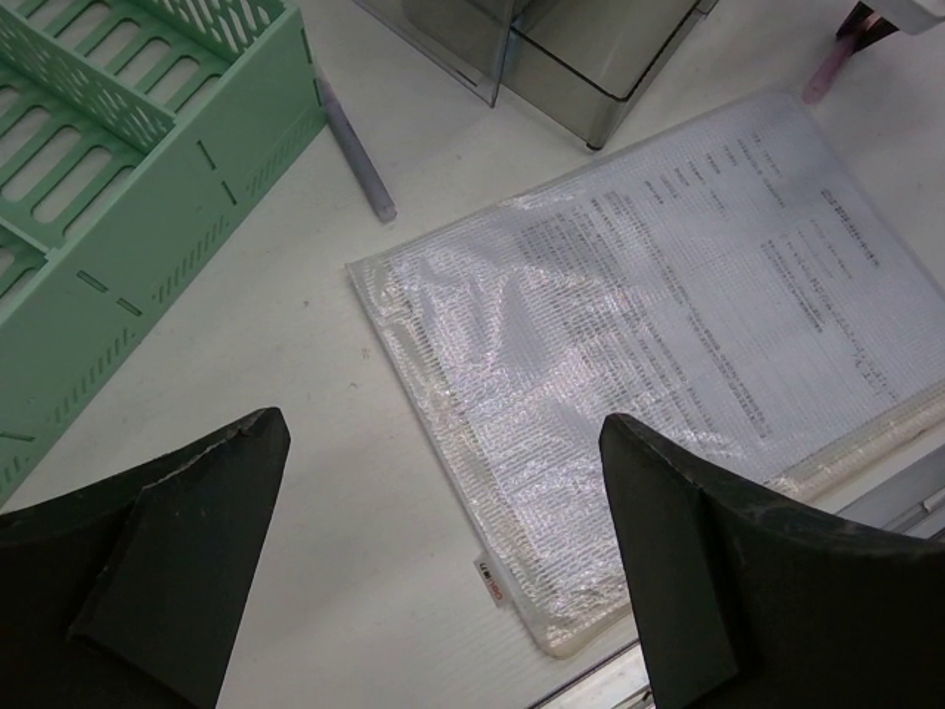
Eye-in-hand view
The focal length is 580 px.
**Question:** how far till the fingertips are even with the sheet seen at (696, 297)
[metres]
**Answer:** 0.17m in the pointing direction.

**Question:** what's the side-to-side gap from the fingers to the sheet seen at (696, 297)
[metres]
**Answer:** 0.15m right, more or less.

